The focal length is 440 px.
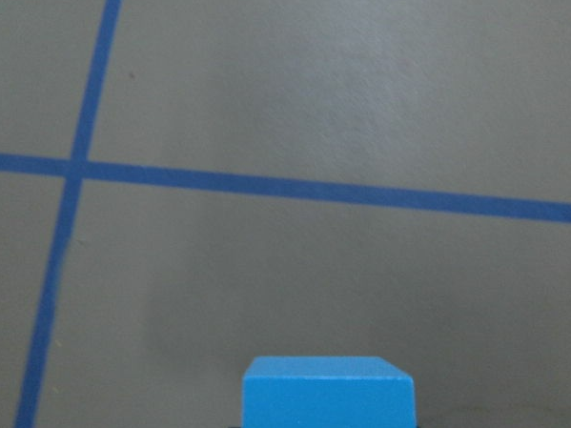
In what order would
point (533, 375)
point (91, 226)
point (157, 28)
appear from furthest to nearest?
point (157, 28) > point (91, 226) > point (533, 375)

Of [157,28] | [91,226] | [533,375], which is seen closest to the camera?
[533,375]

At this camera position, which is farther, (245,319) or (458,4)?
(458,4)

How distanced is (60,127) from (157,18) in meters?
0.088

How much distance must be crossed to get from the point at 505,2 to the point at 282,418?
10.32 inches

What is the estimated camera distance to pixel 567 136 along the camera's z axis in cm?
24.0

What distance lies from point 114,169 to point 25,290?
0.081m

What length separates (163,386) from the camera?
0.738 feet

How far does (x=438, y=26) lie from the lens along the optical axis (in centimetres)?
25.9

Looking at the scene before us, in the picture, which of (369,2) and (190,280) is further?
(369,2)

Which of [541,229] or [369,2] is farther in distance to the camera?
[369,2]

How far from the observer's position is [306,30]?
0.261 metres

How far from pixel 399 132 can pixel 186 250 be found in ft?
0.446

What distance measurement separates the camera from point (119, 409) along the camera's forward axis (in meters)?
0.224

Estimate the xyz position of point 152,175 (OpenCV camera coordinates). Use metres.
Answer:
(-0.075, -0.022, 0.248)

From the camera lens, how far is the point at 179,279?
23.5cm

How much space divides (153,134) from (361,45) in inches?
5.22

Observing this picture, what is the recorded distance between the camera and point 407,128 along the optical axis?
0.816ft

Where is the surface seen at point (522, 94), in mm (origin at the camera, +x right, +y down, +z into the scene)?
(135, -68, 248)

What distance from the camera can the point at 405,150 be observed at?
246 mm

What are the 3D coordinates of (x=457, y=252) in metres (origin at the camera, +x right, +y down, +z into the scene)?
(0.091, 0.020, 0.233)

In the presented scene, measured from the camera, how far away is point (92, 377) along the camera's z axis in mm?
227

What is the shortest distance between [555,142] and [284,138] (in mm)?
149
